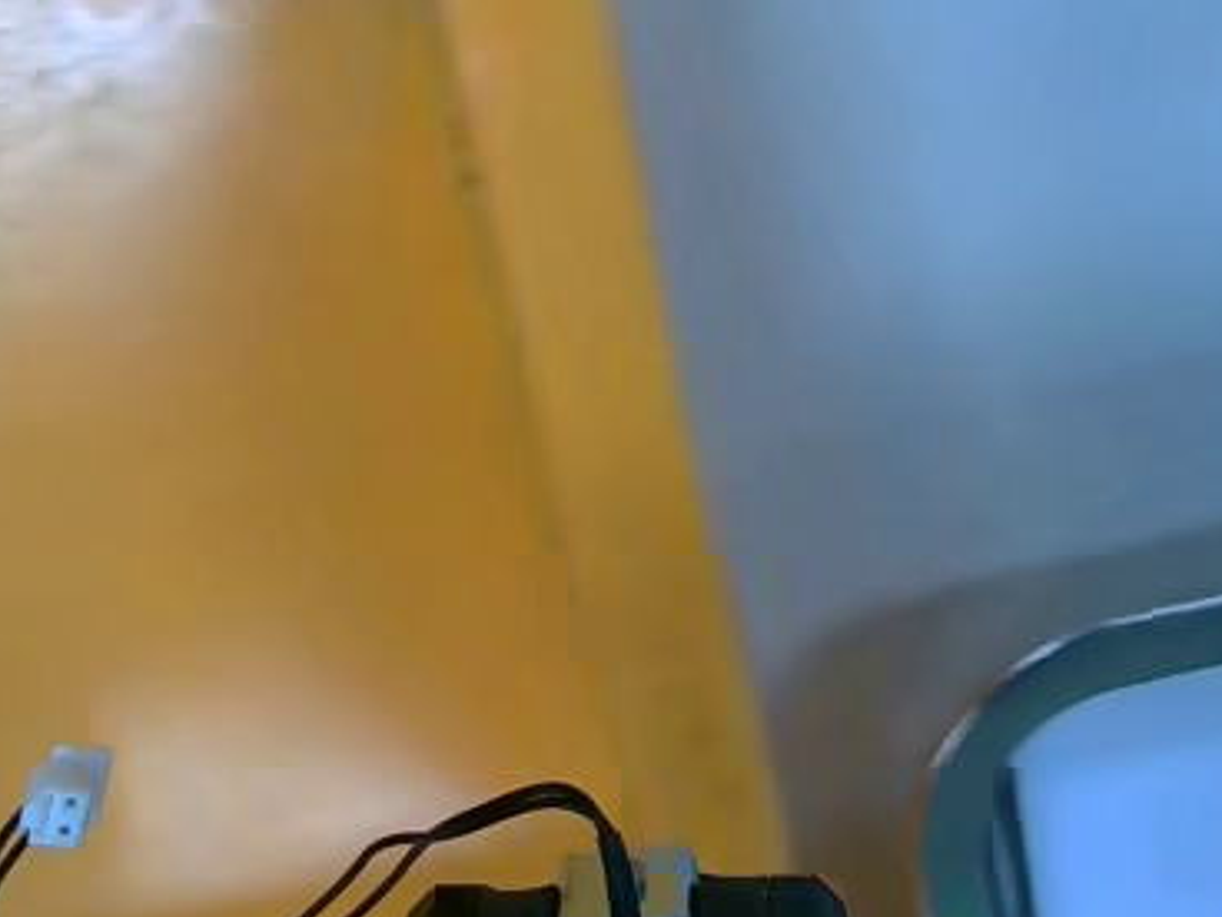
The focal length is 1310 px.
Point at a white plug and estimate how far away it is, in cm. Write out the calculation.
Pixel: (61, 799)
Endpoints: (24, 799), (101, 799)
Span in pixels = 101 - 24 = 77 px
Actual span ≈ 1.3 cm
Depth = focal length · actual span / span in pixels = 1310 · 1.3 / 77 = 22.1 cm
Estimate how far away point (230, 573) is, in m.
0.22
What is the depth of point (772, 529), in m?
0.22
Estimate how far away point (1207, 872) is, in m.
0.25
